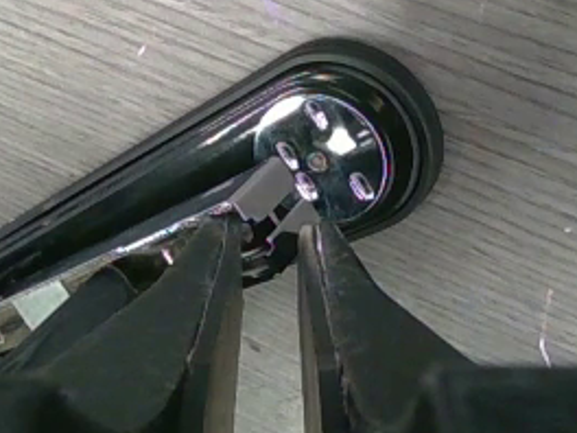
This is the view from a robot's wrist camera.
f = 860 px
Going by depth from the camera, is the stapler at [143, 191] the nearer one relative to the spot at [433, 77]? No.
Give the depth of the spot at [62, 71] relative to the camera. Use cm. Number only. 20.2
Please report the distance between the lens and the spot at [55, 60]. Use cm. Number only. 20.1
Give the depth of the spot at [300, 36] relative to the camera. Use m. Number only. 0.174
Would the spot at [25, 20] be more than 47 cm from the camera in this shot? No.
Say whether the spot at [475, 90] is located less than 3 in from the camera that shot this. No.
